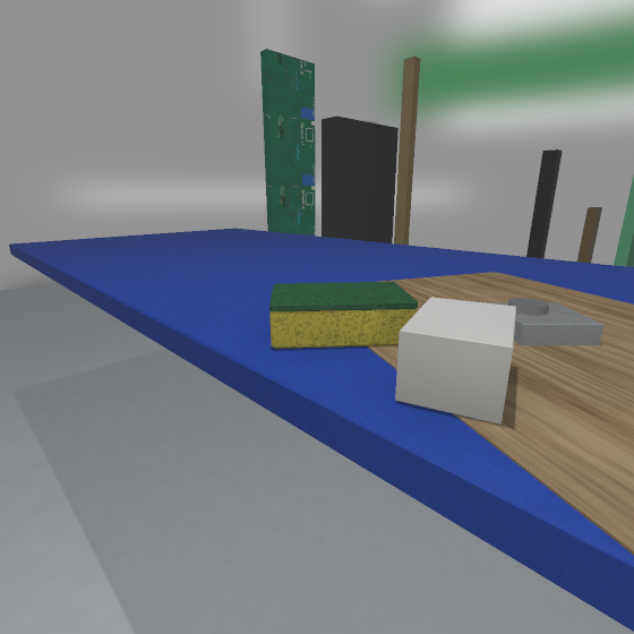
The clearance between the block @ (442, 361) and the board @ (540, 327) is 5.0 centimetres.
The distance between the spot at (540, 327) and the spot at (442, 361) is 14.7 centimetres.
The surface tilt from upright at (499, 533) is 0°.
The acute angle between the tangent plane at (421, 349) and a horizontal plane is 90°.
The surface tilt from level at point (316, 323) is 90°.
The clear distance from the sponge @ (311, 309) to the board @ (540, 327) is 8.3 centimetres.
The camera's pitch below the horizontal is 17°.
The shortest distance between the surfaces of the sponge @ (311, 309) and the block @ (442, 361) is 1.6 centimetres.
